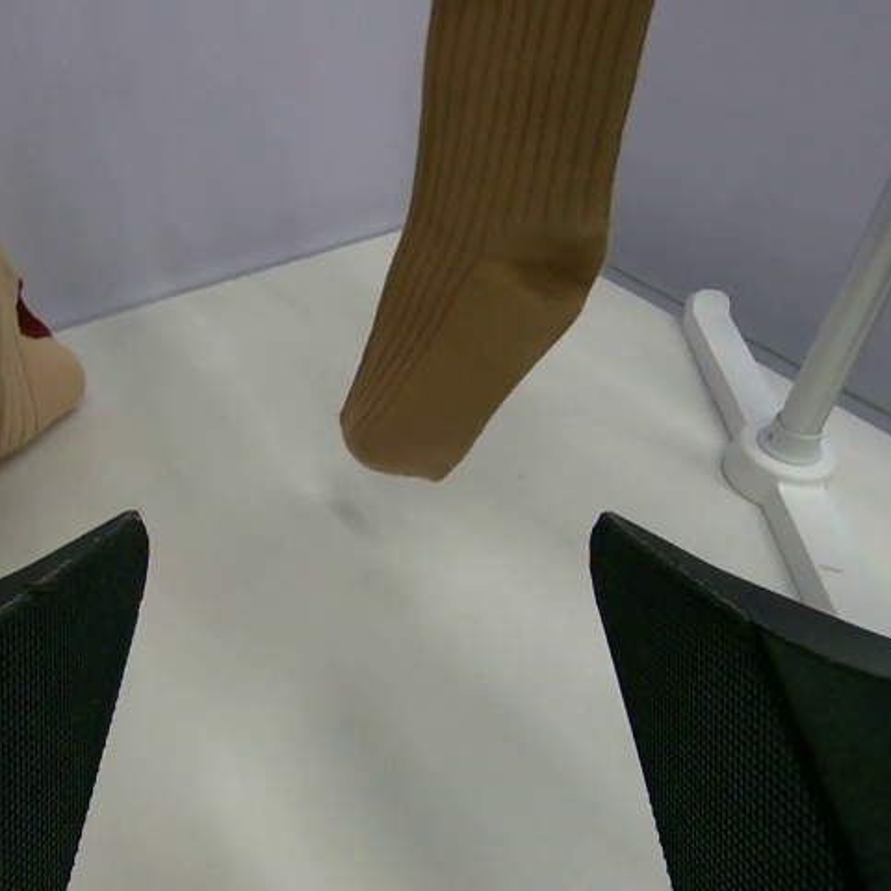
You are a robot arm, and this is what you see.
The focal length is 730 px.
Is the argyle sock @ [36, 370] beyond where the jaws end up after a 0.35 m advance along their pointing direction? Write 1 for yes and 0 for no.
Answer: 0
Quick one: lateral offset from the jaws to the argyle sock @ [36, 370]?
Answer: About 0.198 m left, I think.
